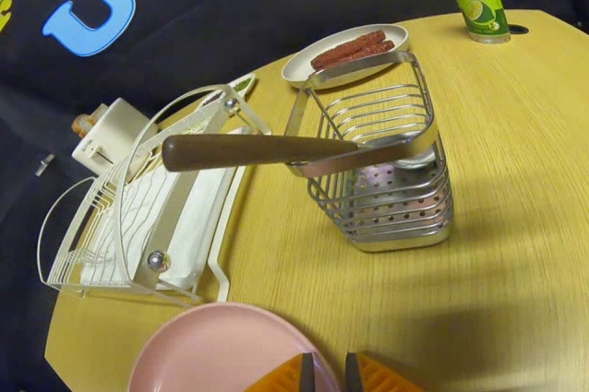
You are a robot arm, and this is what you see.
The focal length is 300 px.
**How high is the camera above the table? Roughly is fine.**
The camera is at 7 inches.

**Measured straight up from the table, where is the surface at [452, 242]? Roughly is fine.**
Its height is 0 inches.

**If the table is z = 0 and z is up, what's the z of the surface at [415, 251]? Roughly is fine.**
Its height is 0 inches.

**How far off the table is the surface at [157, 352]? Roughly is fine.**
It's 1 inch up.

